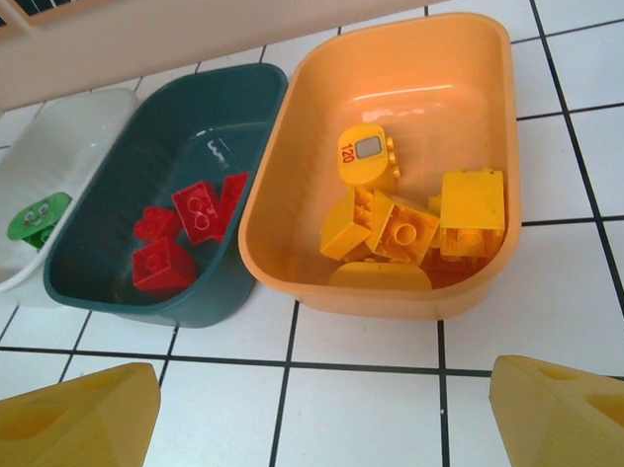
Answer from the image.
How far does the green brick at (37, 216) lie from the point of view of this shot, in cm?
Roughly 33.8cm from the viewpoint.
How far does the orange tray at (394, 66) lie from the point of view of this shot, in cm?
Roughly 34.6cm from the viewpoint.
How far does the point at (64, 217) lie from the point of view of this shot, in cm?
Roughly 32.3cm from the viewpoint.
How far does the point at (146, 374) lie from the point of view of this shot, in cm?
Roughly 8.8cm from the viewpoint.
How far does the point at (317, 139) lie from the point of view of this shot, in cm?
Roughly 35.2cm from the viewpoint.
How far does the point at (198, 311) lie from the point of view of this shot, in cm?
Roughly 25.9cm from the viewpoint.
